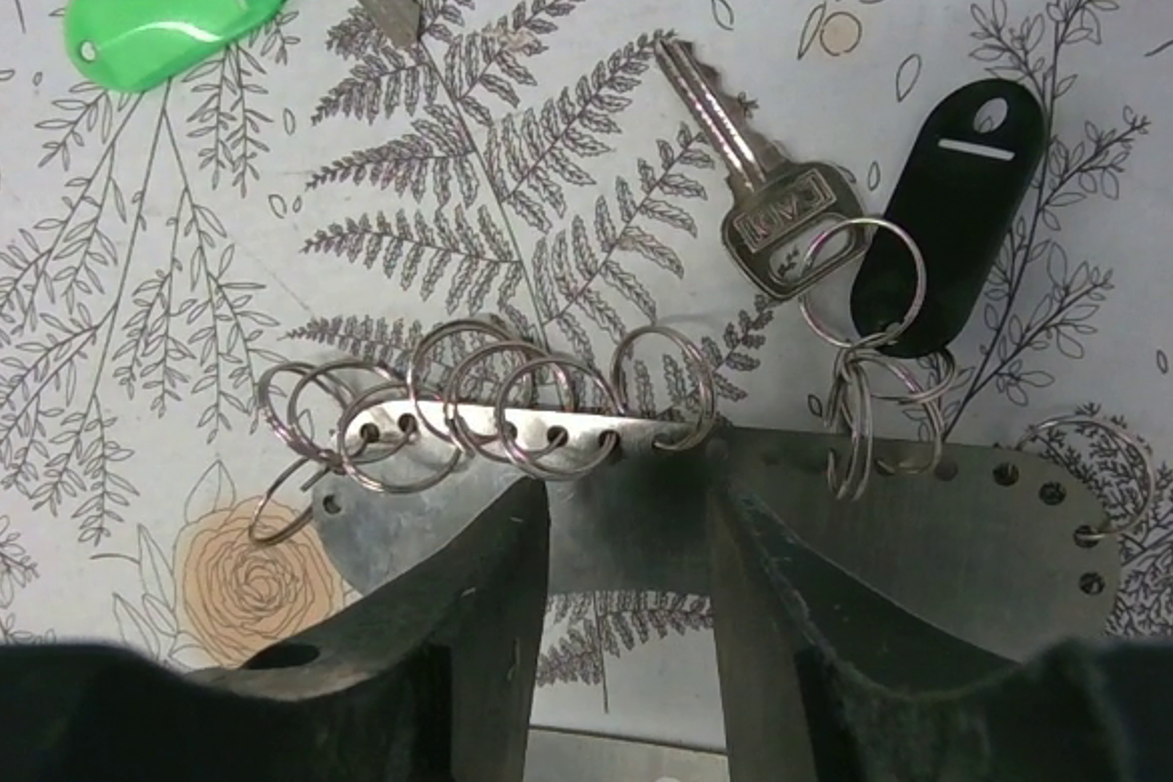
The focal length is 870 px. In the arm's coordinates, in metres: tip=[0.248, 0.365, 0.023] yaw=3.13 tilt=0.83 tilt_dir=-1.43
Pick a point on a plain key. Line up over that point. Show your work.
Plain key: at (734, 169)
Spot straight below the gripper: (640, 480)
Error right in the image ≈ 0.018 m
Error up in the image ≈ 0.057 m
Image right, in the arm's axes = (cos(yaw), sin(yaw)) = (cos(3.13), sin(3.13)) = (-1.000, 0.012)
Image up, in the arm's axes = (-sin(yaw), cos(yaw)) = (-0.012, -1.000)
Move = error right * image right + error up * image up = 0.018 * (-1.000, 0.012) + 0.057 * (-0.012, -1.000) = (-0.019, -0.057) m
Target = tip + move = (0.248, 0.365) + (-0.019, -0.057) = (0.229, 0.308) m
Length of the move = sqrt((-0.019)^2 + (-0.057)^2) = 0.060 m
Lined up already (within 0.02 m)? 0.060 >= 0.02, so no
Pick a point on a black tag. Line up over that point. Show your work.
Black tag: at (955, 189)
Spot straight below the gripper: (640, 480)
Error right in the image ≈ 0.054 m
Error up in the image ≈ 0.051 m
Image right, in the arm's axes = (cos(yaw), sin(yaw)) = (cos(3.13), sin(3.13)) = (-1.000, 0.012)
Image up, in the arm's axes = (-sin(yaw), cos(yaw)) = (-0.012, -1.000)
Move = error right * image right + error up * image up = 0.054 * (-1.000, 0.012) + 0.051 * (-0.012, -1.000) = (-0.055, -0.050) m
Target = tip + move = (0.248, 0.365) + (-0.055, -0.050) = (0.193, 0.315) m
Length of the move = sqrt((-0.055)^2 + (-0.050)^2) = 0.074 m
Lined up already (within 0.02 m)? 0.074 >= 0.02, so no
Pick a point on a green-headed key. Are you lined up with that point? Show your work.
Green-headed key: at (173, 9)
Spot straight below the gripper: (640, 480)
Error right in the image ≈ -0.090 m
Error up in the image ≈ 0.092 m
Image right, in the arm's axes = (cos(yaw), sin(yaw)) = (cos(3.13), sin(3.13)) = (-1.000, 0.012)
Image up, in the arm's axes = (-sin(yaw), cos(yaw)) = (-0.012, -1.000)
Move = error right * image right + error up * image up = -0.090 * (-1.000, 0.012) + 0.092 * (-0.012, -1.000) = (0.089, -0.093) m
Target = tip + move = (0.248, 0.365) + (0.089, -0.093) = (0.337, 0.272) m
Length of the move = sqrt(0.089^2 + (-0.093)^2) = 0.129 m
Lined up (within 0.02 m)? 0.129 >= 0.02, so no
